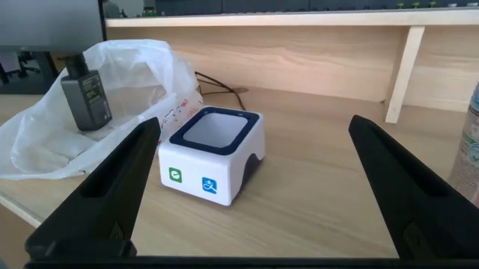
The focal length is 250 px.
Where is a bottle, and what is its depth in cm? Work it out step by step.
Location: (82, 85)
Opposite edges: (72, 55), (96, 129)
Span in pixels = √((96 − 72)² + (129 − 55)²) = 78 px
Real span ≈ 13.4 cm
Depth = focal length × real span / span in pixels = 250 × 13.4 / 78 = 42.9 cm
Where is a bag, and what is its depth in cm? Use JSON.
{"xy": [52, 152], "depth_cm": 37.9}
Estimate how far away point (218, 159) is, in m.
0.26
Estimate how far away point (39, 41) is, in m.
0.72
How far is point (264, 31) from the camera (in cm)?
56.6
